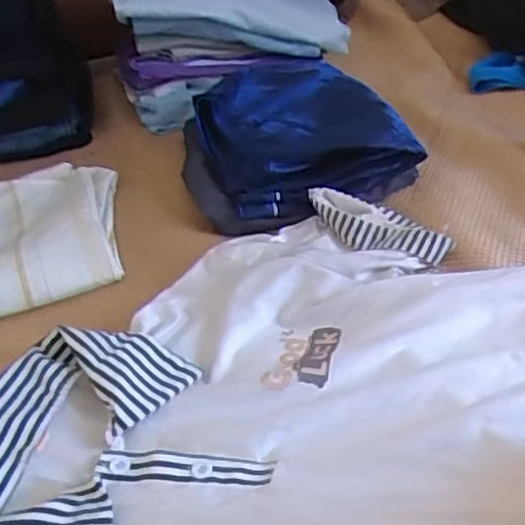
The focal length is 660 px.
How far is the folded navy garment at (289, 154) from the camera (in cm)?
79.2
